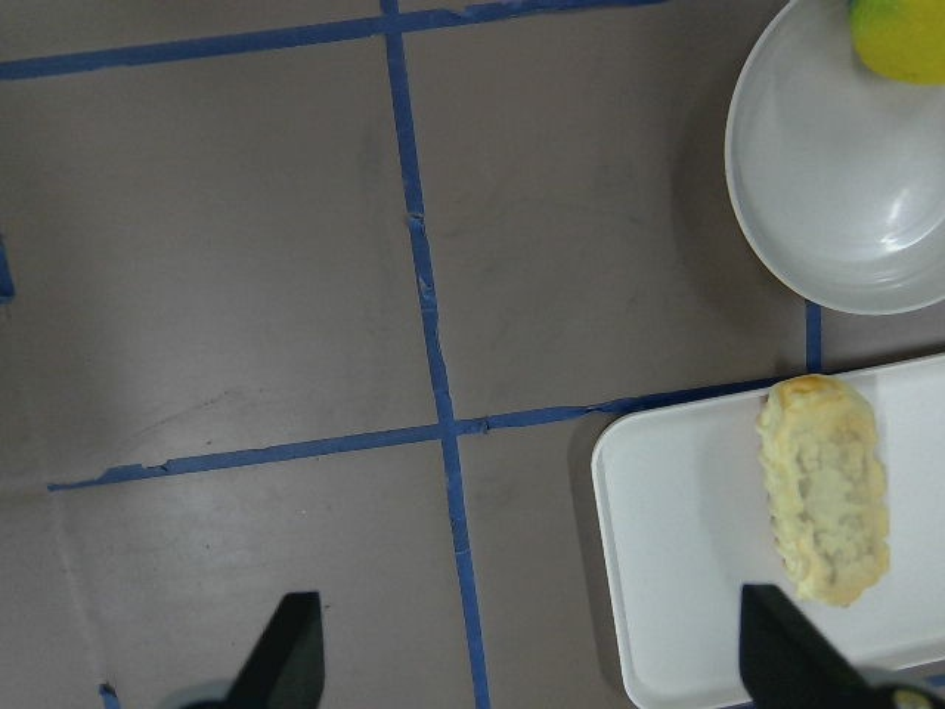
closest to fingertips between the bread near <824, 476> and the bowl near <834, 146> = the bread
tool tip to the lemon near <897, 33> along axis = 21.7 cm
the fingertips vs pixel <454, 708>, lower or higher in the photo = higher
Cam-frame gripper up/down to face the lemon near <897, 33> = up
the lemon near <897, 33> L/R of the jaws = right
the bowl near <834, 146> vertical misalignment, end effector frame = up: 15.3 cm
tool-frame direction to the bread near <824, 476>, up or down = down
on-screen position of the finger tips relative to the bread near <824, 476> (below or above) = below
